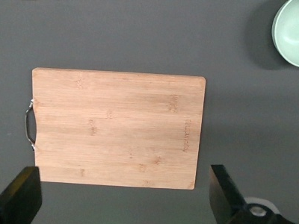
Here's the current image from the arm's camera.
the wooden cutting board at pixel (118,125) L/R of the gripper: left
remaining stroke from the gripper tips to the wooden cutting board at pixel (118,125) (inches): 15.8
